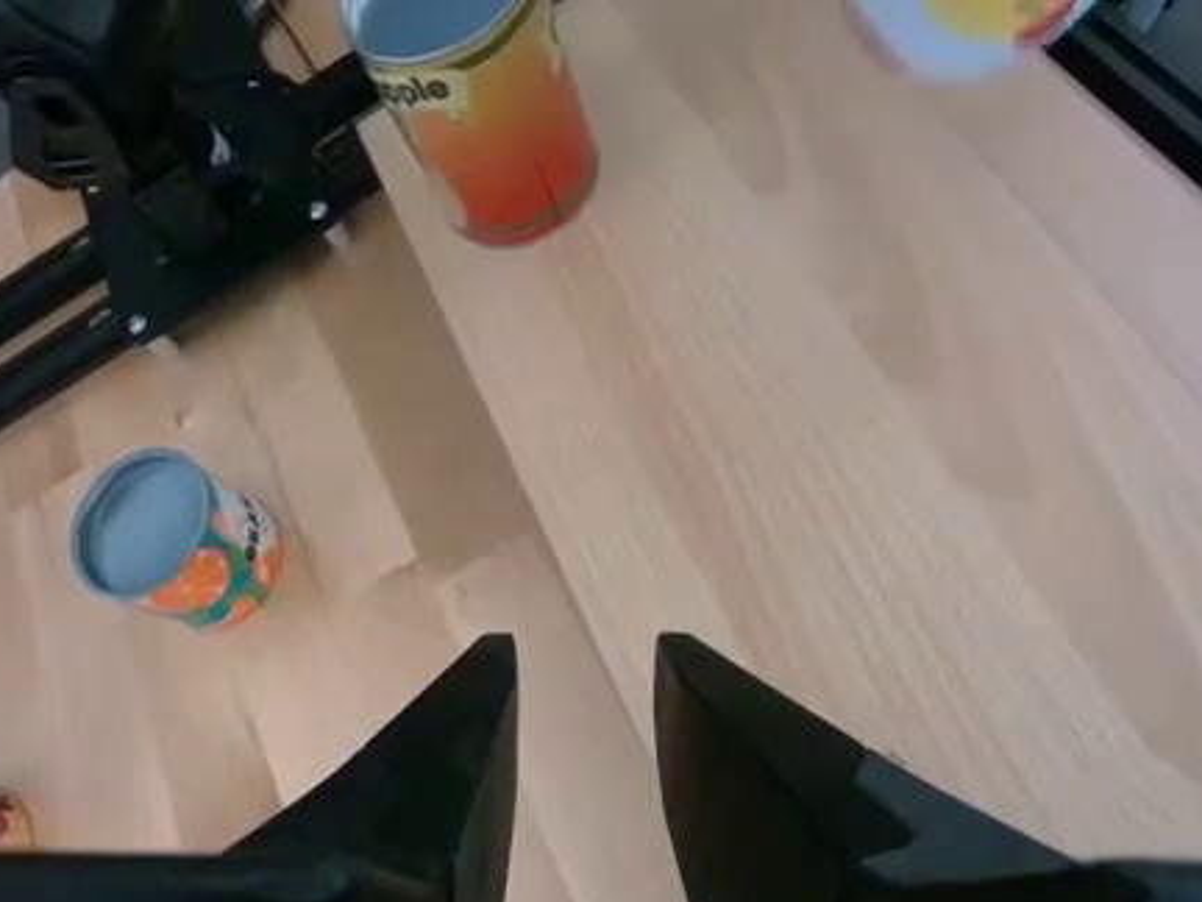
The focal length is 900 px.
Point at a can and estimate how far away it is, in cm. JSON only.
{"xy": [463, 57], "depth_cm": 27.8}
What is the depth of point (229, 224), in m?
0.432
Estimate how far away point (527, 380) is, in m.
0.340
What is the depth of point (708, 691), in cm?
8.7
